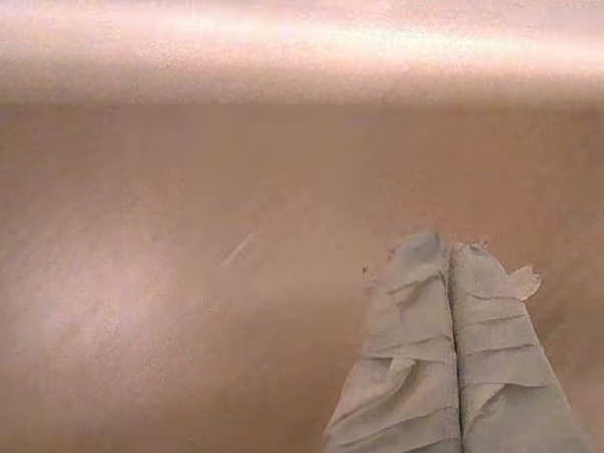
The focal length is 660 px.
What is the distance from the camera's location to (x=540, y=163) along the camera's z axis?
1.334ft

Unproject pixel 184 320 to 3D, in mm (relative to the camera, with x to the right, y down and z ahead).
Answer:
(-61, 51, 354)

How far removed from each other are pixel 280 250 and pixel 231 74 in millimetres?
100

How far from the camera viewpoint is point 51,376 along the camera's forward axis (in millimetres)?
338

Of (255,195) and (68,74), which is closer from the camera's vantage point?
(68,74)

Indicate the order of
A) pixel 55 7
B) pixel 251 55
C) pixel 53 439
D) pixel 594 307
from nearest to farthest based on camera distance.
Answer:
pixel 55 7 < pixel 251 55 < pixel 53 439 < pixel 594 307

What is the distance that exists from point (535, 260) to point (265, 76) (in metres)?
0.25

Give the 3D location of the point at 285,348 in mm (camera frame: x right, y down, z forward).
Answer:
(-9, 74, 393)

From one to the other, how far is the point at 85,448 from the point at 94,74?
20.7 cm

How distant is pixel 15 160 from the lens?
11.16 inches

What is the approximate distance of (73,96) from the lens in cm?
28.0

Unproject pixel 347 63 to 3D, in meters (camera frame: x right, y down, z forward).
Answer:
(0.023, -0.077, 0.321)

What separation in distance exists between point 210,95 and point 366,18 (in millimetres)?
76

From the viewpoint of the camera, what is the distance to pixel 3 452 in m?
0.35

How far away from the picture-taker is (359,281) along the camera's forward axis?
390 mm

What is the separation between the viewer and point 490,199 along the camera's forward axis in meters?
0.40

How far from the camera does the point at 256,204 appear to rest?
338mm

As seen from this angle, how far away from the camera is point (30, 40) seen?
265 mm

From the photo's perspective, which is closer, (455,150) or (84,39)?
(84,39)

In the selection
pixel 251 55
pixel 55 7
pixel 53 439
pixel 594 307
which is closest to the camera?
pixel 55 7

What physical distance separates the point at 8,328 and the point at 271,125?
0.15 meters

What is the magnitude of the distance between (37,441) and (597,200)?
0.39 metres

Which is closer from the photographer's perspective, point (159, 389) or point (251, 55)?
point (251, 55)
